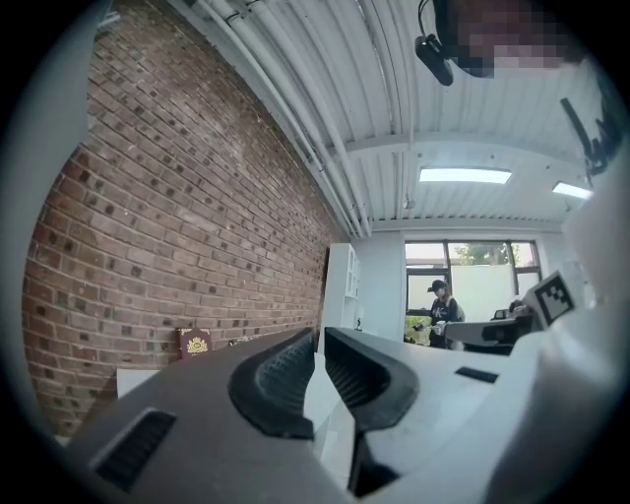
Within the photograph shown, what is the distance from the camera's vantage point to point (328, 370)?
9.5 centimetres

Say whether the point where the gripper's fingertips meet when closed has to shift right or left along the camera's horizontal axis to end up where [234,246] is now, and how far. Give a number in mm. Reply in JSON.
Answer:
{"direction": "left", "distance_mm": 477}

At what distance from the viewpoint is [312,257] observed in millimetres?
1617

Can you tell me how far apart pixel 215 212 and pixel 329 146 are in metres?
1.53

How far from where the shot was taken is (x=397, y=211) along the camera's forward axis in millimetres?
2577

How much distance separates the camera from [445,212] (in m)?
2.26

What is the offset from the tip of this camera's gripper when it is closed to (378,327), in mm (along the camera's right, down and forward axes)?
(1103, 1291, 2263)

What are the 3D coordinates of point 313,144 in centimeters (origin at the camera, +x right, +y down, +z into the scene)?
(-3.0, -106.9, 126.0)

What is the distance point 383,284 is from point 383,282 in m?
0.06

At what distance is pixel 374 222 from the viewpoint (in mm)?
2970

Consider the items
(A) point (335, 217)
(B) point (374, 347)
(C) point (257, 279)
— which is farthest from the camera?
(A) point (335, 217)

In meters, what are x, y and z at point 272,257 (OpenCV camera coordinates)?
(-0.327, 0.035, 1.061)

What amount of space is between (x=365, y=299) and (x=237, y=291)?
2.37 meters

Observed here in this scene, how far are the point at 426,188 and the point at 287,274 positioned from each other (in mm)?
2373

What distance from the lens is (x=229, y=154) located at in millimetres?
701

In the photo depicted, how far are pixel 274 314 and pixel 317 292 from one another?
737 mm

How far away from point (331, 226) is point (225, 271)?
1656 mm

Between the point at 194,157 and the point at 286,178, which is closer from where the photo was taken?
the point at 194,157

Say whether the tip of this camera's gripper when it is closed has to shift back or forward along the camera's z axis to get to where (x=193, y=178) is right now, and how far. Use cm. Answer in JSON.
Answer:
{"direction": "forward", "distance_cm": 43.2}

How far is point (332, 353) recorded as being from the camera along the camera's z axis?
9.3 cm

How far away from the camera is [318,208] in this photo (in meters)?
1.78

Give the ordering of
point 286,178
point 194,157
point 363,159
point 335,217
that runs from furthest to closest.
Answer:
point 335,217, point 363,159, point 286,178, point 194,157

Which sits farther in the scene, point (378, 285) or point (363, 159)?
point (378, 285)

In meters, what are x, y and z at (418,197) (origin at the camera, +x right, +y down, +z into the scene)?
(1.715, -0.930, 2.104)

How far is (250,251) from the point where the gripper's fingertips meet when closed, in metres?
0.89

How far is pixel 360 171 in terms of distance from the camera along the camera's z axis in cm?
187.4
